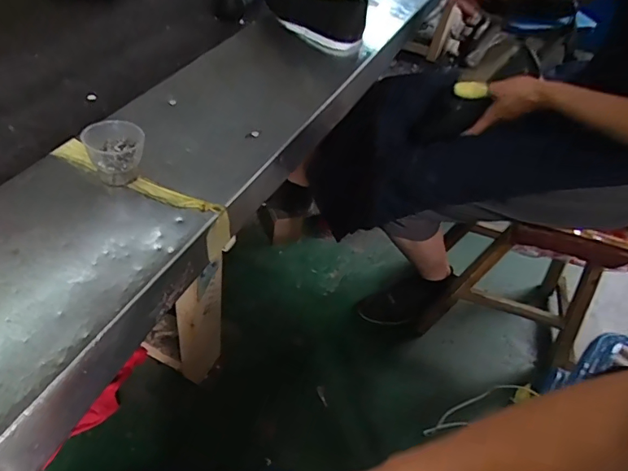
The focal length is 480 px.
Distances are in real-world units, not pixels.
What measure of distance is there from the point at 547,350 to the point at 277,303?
716 millimetres

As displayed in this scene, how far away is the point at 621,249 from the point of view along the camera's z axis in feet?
3.260

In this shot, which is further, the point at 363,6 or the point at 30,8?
the point at 30,8

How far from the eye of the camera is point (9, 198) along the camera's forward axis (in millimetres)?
470

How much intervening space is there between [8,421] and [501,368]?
1.226 meters

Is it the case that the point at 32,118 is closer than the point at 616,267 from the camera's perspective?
Yes

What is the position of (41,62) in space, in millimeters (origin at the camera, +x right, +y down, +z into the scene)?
(-450, -285, 764)

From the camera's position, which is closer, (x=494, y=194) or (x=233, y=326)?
(x=494, y=194)

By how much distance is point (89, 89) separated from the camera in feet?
2.382

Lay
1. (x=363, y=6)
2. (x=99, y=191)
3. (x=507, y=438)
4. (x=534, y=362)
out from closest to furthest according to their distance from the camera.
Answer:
(x=507, y=438) < (x=99, y=191) < (x=363, y=6) < (x=534, y=362)

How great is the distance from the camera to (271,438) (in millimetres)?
1029

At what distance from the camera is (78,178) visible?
0.512 meters

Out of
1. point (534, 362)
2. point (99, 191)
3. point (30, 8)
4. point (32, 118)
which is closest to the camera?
point (99, 191)

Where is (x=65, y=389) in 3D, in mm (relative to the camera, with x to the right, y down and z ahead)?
(-197, 122, 350)

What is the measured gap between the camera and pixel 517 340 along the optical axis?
1.348 m

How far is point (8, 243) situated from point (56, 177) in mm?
108

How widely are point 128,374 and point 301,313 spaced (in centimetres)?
47.2

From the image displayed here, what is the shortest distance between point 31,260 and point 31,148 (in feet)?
0.814

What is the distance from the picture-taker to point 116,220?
0.484 meters

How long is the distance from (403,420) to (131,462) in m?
0.626

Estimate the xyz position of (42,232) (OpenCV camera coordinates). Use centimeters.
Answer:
(-27.0, -0.3, 44.8)

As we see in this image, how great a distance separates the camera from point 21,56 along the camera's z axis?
762mm

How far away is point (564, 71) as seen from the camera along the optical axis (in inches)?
43.26
